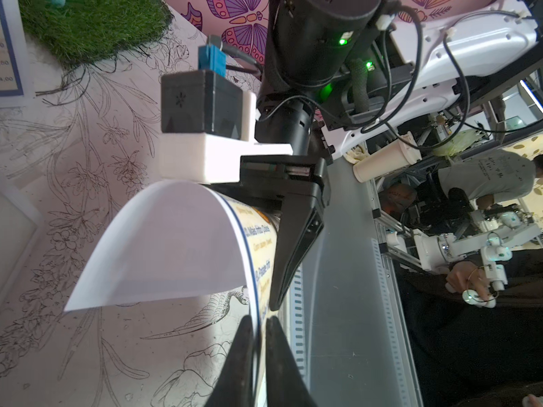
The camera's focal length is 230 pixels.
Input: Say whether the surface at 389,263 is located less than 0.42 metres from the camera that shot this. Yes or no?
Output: No.
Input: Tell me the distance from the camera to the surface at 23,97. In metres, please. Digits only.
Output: 0.25
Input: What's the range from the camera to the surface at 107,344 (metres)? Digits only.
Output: 0.24
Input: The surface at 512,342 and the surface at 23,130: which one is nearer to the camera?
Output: surface at 23,130
